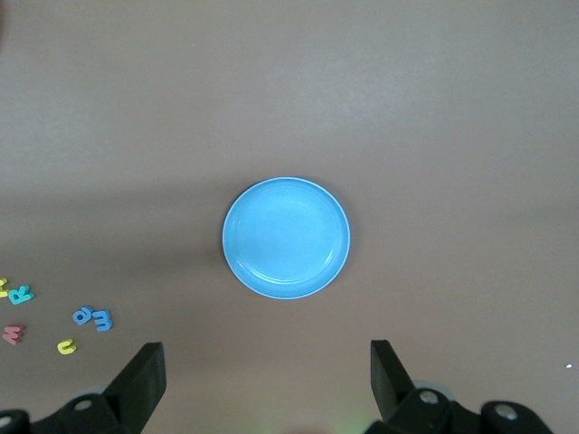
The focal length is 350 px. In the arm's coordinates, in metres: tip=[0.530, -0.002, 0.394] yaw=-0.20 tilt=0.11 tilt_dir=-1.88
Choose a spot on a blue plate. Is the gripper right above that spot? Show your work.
Blue plate: at (286, 230)
Where the gripper would land: (284, 199)
Offset right in the picture ≈ 0.002 m
Offset up in the picture ≈ -0.050 m
Picture right, in the arm's axes = (cos(yaw), sin(yaw)) = (cos(-0.20), sin(-0.20)) = (0.980, -0.199)
Picture up, in the arm's axes = (-sin(yaw), cos(yaw)) = (0.199, 0.980)
Move = offset right * picture right + offset up * picture up = 0.002 * (0.980, -0.199) + (-0.050) * (0.199, 0.980) = (-0.008, -0.049) m
New position = tip + move = (0.530, -0.002) + (-0.008, -0.049) = (0.522, -0.051) m
Distance to move = sqrt((-0.008)^2 + (-0.049)^2) = 0.050 m
Lined up (within 0.02 m)? 0.050 >= 0.02, so no
